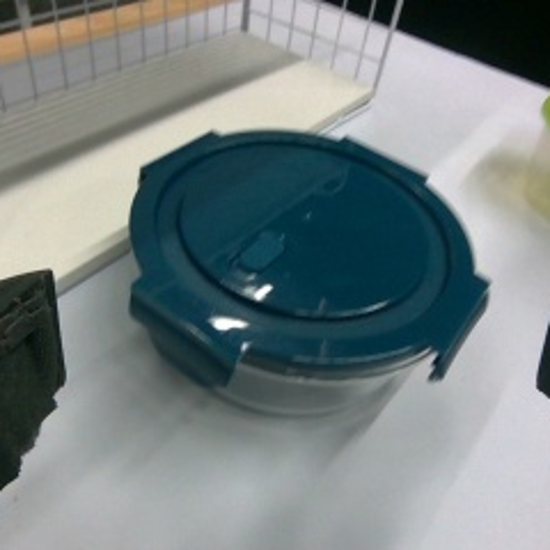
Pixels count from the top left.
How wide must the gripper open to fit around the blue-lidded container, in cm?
13.7 cm
